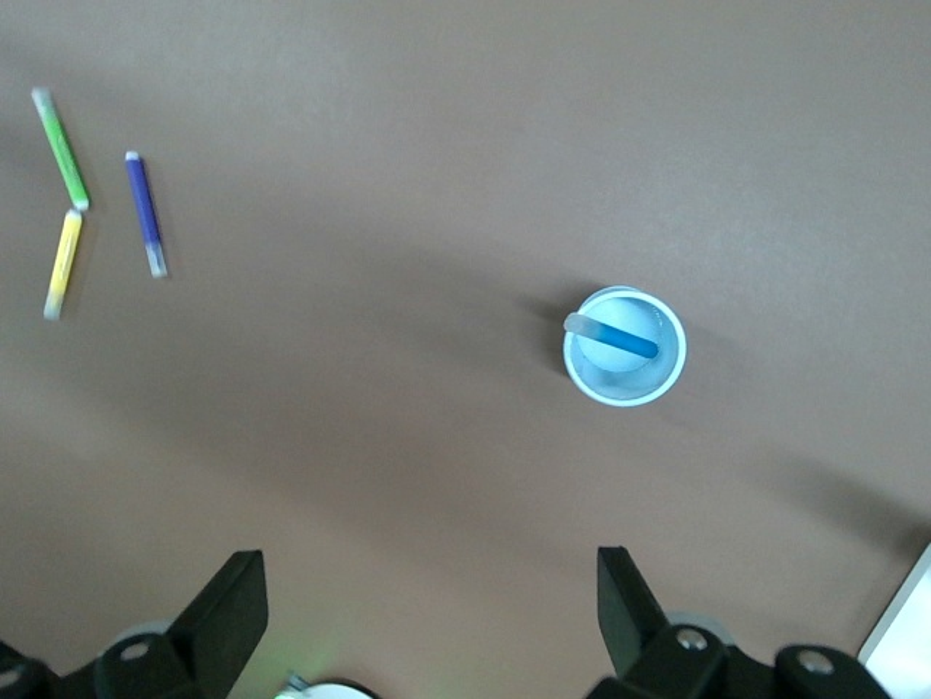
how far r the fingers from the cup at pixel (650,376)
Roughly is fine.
34 centimeters
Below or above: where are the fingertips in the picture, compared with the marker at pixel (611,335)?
below
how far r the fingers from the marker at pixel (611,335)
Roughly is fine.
32 centimeters
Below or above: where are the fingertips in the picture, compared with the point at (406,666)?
above
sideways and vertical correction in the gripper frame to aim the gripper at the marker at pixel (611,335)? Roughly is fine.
right 13 centimeters, up 4 centimeters
